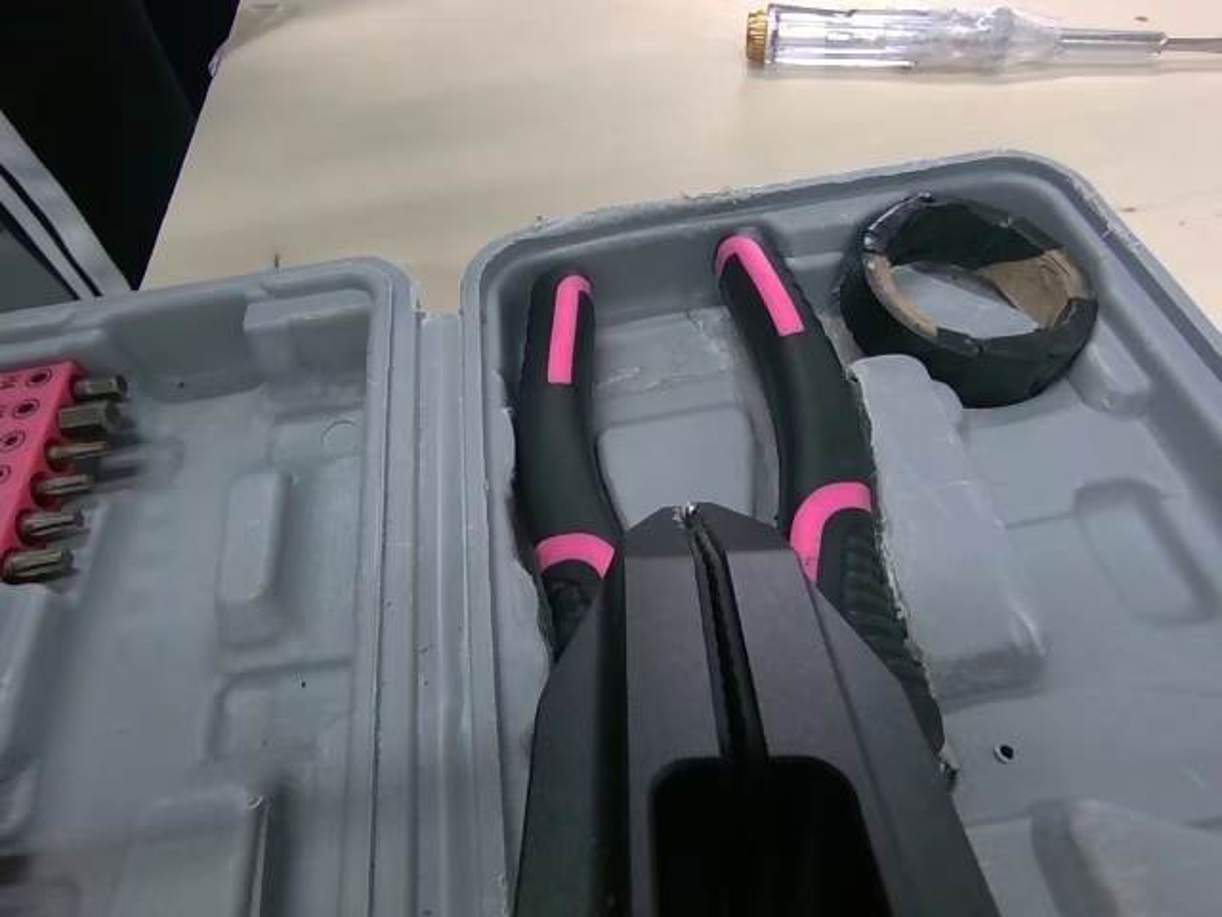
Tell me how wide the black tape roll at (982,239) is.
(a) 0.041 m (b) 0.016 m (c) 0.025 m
a
